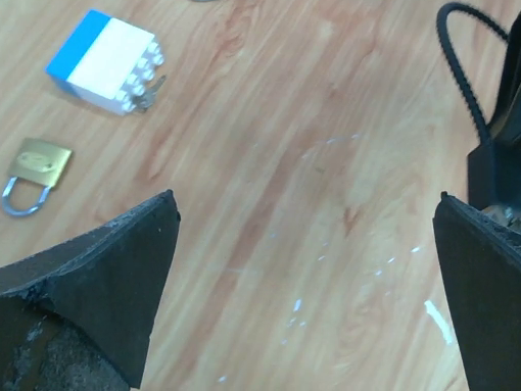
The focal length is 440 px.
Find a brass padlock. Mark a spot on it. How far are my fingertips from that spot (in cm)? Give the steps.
Where the fingertips would meet: pixel (308, 204), depth ≈ 14.9 cm
Brass padlock: pixel (38, 165), depth ≈ 32.6 cm
Ahead = object depth - fingertip depth = 32.6 - 14.9 = 17.7 cm
Right of the fingertips ≈ -20.2 cm
Down from the fingertips ≈ -0.7 cm
Total distance = √(ahead² + right² + down²) = √(17.7² + (-20.2)² + (-0.7)²) = 26.9 cm
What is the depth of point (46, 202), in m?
0.329
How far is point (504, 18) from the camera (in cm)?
43.7
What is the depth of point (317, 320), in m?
0.321
